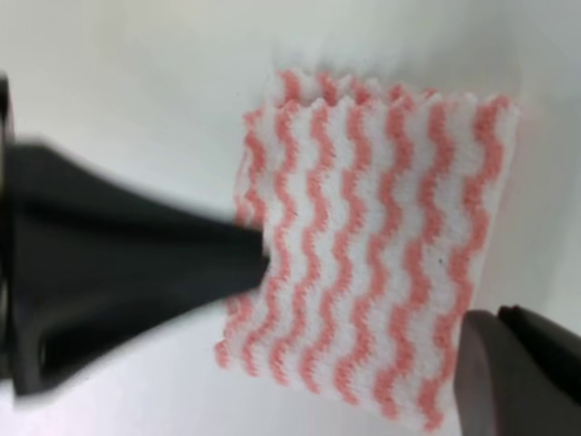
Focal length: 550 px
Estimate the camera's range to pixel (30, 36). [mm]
312 mm

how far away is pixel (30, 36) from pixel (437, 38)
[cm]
23 cm

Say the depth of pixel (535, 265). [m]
0.18 m

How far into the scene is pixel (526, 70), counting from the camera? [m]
0.18 m

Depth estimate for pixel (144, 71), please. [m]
0.27 m

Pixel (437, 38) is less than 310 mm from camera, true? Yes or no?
Yes

